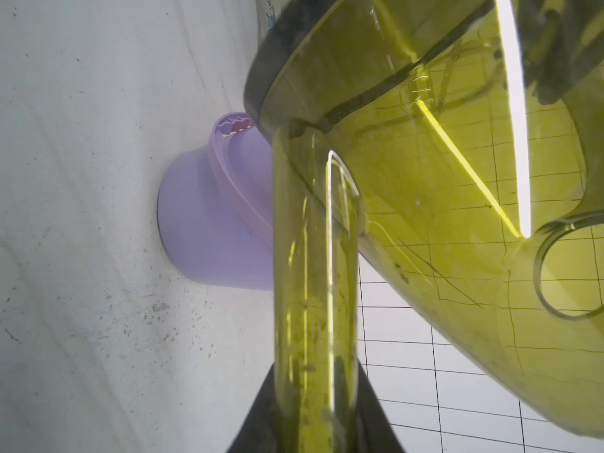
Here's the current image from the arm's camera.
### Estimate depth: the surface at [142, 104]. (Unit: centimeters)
26.9 cm

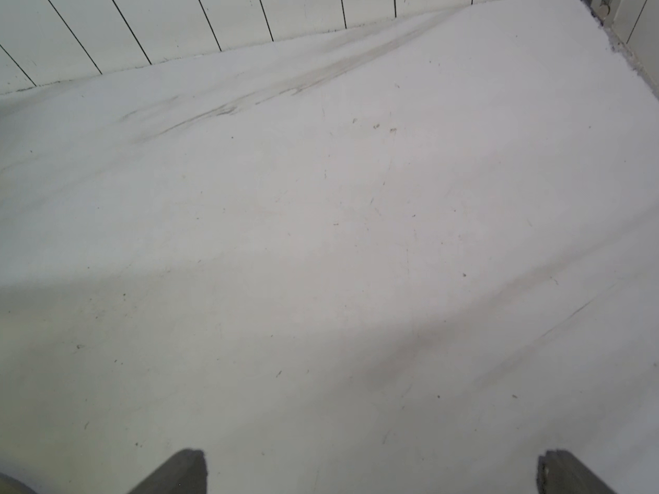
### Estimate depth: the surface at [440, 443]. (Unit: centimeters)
13.8 cm

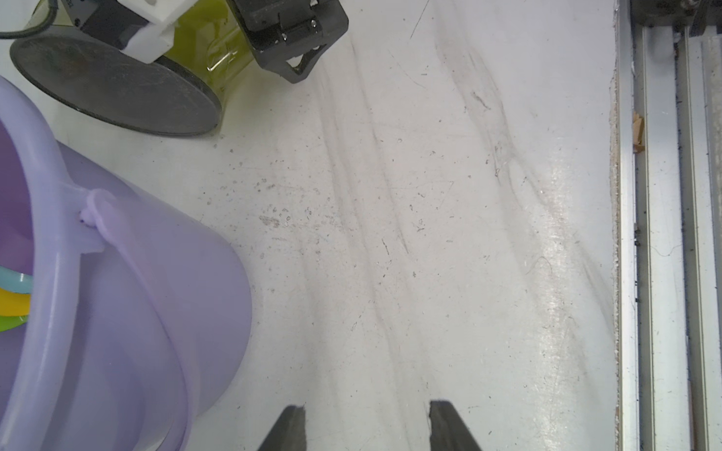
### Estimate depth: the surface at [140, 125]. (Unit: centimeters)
27.6 cm

